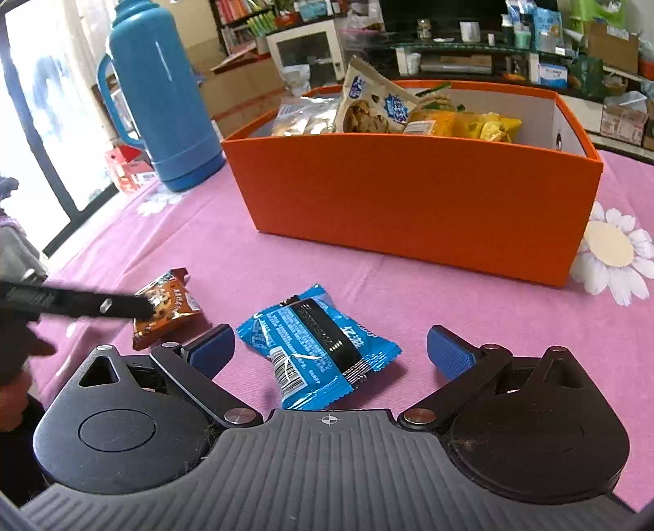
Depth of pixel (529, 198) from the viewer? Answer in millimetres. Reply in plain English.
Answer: Somewhere near 149 mm.
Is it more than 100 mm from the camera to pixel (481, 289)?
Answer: yes
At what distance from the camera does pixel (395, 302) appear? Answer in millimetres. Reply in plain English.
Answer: 216 mm or so.
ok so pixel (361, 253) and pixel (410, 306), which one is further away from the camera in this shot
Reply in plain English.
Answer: Pixel (361, 253).
